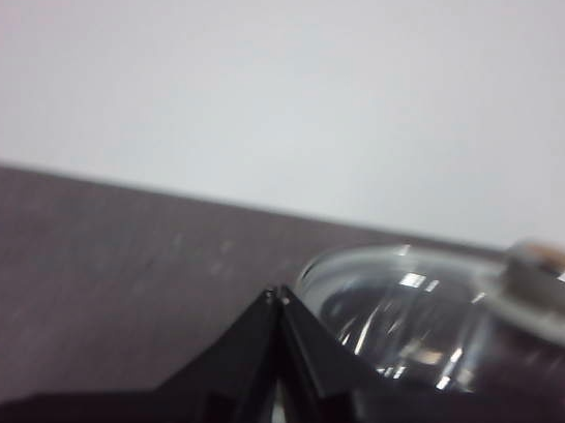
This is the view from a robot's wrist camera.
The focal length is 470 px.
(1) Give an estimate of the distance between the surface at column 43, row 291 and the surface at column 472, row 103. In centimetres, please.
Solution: 72.3 centimetres
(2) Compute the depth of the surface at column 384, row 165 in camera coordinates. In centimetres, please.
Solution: 83.9 centimetres
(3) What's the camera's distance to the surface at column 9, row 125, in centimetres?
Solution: 69.6 centimetres
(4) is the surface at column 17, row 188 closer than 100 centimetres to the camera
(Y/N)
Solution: Y
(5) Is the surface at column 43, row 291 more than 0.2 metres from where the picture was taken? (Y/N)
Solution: Y
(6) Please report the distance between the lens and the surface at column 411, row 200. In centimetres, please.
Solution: 87.7 centimetres
